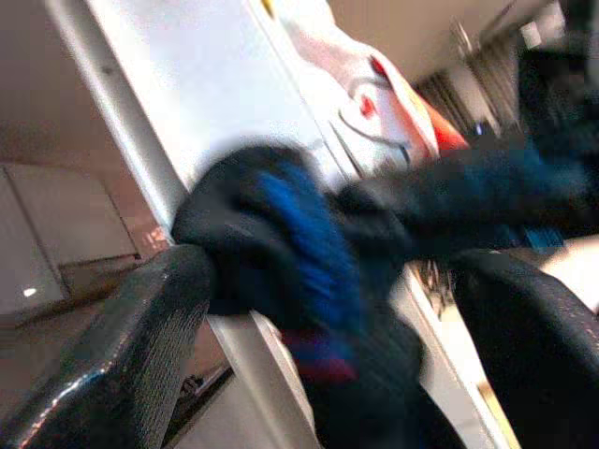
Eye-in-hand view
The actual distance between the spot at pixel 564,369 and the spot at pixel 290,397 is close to 13.3 in.
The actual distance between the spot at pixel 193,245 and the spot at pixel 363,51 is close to 15.1 in.
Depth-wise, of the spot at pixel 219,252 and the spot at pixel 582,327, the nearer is the spot at pixel 582,327.
